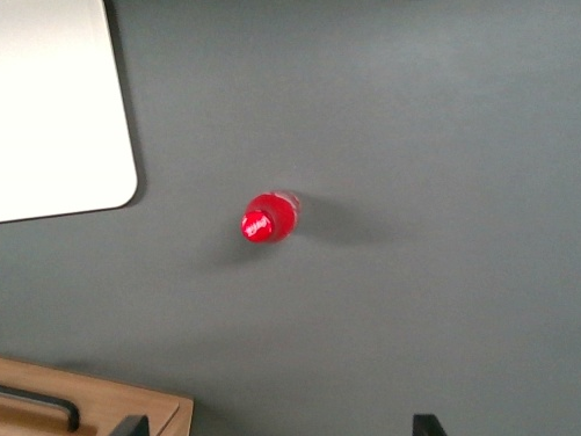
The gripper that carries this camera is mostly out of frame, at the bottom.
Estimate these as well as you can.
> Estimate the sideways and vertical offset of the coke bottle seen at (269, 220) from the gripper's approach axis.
21 mm to the left; 65 mm up.
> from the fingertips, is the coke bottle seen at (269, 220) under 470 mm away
Yes.
